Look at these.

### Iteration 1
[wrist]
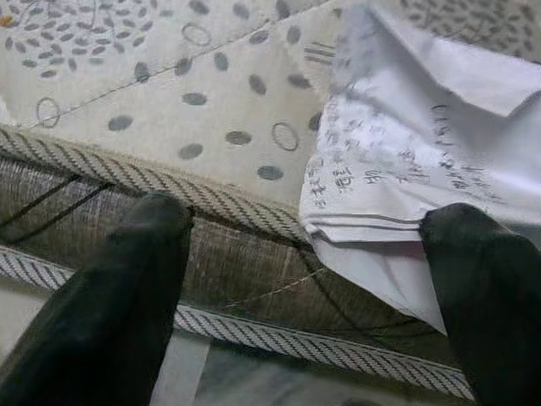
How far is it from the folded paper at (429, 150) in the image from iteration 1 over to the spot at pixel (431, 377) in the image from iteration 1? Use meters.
Around 0.096m.
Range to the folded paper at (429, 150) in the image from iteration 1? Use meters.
Roughly 0.134m from the viewpoint.

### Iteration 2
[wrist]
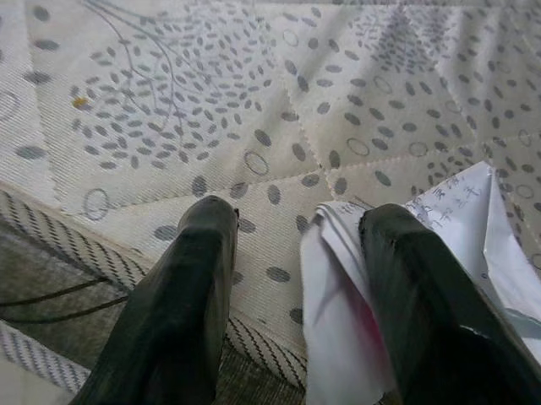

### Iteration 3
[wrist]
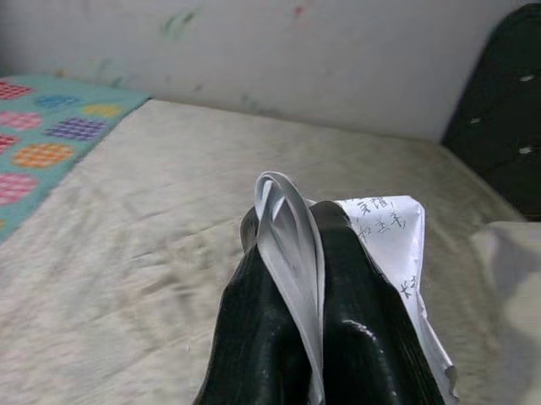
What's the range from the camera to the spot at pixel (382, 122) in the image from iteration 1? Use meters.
It's 0.139m away.
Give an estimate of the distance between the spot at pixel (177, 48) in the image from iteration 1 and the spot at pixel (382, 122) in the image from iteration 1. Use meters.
Roughly 0.079m.
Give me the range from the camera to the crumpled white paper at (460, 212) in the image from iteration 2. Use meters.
About 0.130m.
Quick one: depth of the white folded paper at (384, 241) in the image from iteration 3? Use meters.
About 0.110m from the camera.
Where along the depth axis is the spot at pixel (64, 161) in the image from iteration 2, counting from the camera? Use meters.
Looks like 0.114m.
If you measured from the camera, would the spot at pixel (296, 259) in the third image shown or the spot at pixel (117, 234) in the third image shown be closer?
The spot at pixel (296, 259) in the third image shown is nearer.
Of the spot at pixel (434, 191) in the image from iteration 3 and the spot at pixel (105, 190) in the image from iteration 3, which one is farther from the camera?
I'd go with the spot at pixel (434, 191) in the image from iteration 3.
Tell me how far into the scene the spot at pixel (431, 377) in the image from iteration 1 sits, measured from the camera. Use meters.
0.166m.
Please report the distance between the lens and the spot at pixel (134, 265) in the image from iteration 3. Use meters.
Depth: 0.587m.
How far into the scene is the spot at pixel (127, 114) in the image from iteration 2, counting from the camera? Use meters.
I'd say 0.127m.
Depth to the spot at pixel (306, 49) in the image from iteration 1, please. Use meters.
The spot at pixel (306, 49) in the image from iteration 1 sits about 0.149m away.
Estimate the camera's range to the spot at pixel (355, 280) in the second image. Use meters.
Close to 0.108m.
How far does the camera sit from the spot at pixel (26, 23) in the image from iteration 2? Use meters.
0.130m from the camera.
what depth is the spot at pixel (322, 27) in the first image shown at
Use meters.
Around 0.152m.
